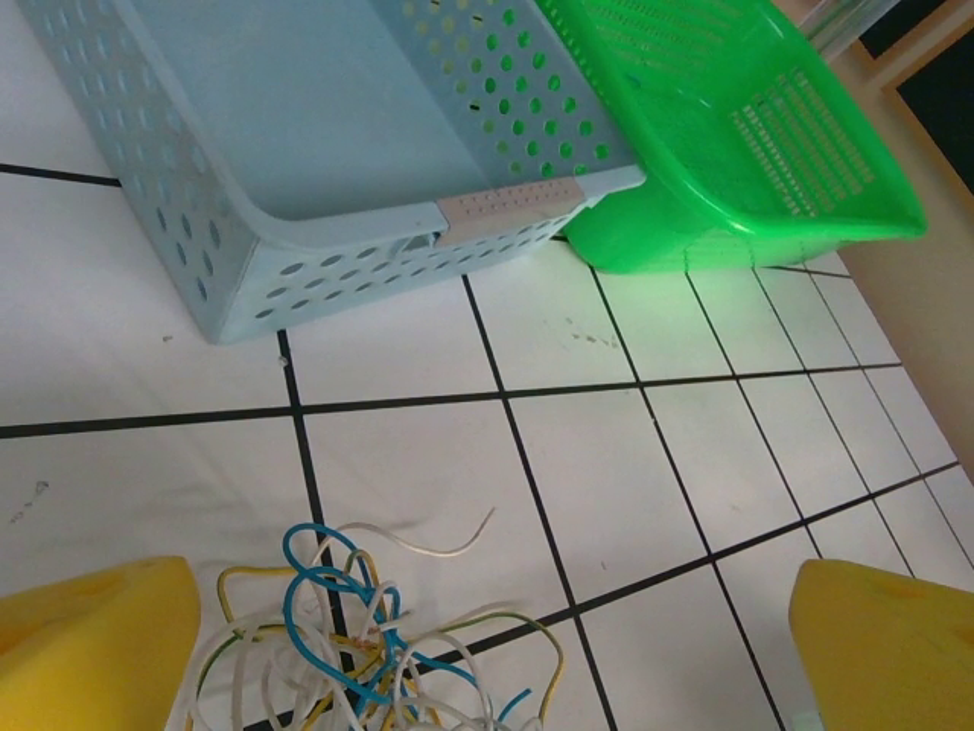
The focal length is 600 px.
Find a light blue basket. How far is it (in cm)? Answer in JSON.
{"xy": [320, 159], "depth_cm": 28.9}
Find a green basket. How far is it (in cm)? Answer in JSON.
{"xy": [769, 171], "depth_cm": 56.9}
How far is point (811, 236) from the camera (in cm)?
33.5
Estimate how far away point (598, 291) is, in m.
0.36
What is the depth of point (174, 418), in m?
0.20
